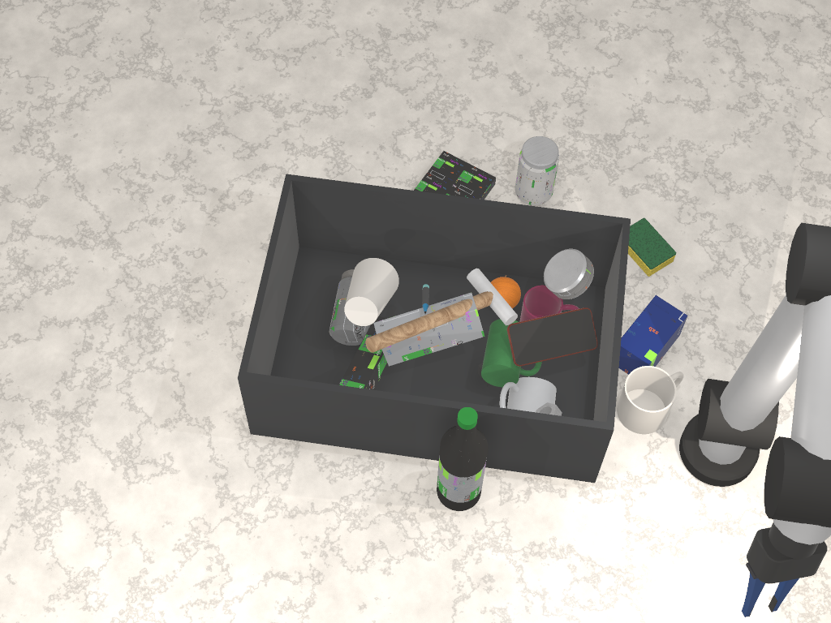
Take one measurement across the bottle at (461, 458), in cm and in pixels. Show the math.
Real size ≈ 7.4 cm
Edges: (439, 457), (485, 461)
Size in pixels = √((485 - 439)² + (461 - 457)²) = 46 px
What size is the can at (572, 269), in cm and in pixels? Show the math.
Real size ≈ 8.3 cm
Edges: (551, 291), (585, 257)
Size in pixels = √((585 - 551)² + (291 - 257)²) = 48 px
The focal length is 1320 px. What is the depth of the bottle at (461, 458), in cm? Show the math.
Depth = focal length × real size / size in pixels = 1320 × 7.4 / 46 = 212.3 cm
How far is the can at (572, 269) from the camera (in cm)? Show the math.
Depth = focal length × real size / size in pixels = 1320 × 8.3 / 48 = 228.3 cm
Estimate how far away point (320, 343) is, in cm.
237.9
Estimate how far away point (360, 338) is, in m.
2.34
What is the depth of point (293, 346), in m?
2.38
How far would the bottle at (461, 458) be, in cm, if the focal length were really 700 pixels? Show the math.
Depth = focal length × real size / size in pixels = 700 × 7.4 / 46 = 112.6 cm
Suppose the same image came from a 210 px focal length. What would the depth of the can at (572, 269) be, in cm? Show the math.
Depth = focal length × real size / size in pixels = 210 × 8.3 / 48 = 36.3 cm
